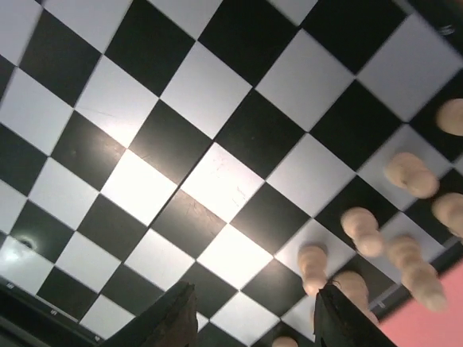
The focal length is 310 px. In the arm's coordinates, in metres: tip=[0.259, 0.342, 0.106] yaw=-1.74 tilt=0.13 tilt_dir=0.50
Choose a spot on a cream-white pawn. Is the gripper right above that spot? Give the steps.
Cream-white pawn: at (462, 117)
Going straight down, the gripper lands at: (270, 208)
Offset right in the picture ≈ 0.080 m
Offset up in the picture ≈ 0.049 m
Picture right, in the arm's axes = (cos(yaw), sin(yaw)) = (cos(-1.74), sin(-1.74)) = (-0.168, -0.986)
Picture up, in the arm's axes = (-sin(yaw), cos(yaw)) = (0.986, -0.168)
Move = offset right × picture right + offset up × picture up = 0.080 × (-0.168, -0.986) + 0.049 × (0.986, -0.168) = (0.035, -0.087) m
Goal = tip + move = (0.259, 0.342) + (0.035, -0.087) = (0.294, 0.255) m
Length of the move = √(0.035² + (-0.087)²) = 0.094 m
Lined up (within 0.02 m)? 0.094 ≥ 0.02, so no
